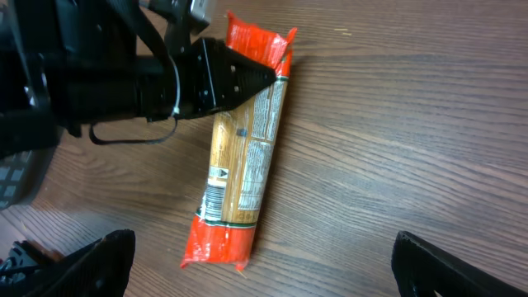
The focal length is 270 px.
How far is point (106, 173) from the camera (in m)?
0.491
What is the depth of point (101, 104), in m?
0.201
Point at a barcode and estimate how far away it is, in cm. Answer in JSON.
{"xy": [215, 190], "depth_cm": 30.5}
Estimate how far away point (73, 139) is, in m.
0.548
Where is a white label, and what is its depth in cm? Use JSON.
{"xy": [259, 148], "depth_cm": 31.6}
